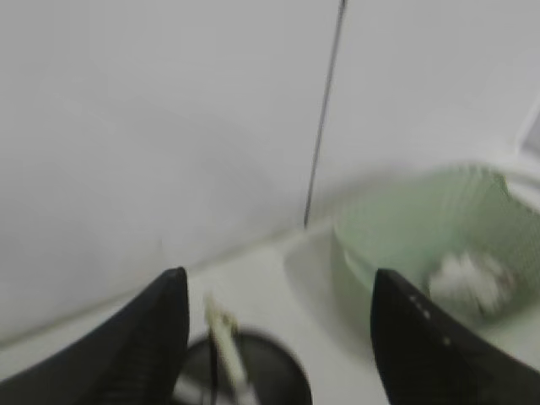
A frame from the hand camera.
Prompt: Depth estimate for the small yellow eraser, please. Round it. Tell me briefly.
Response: This photo doesn't show any small yellow eraser.

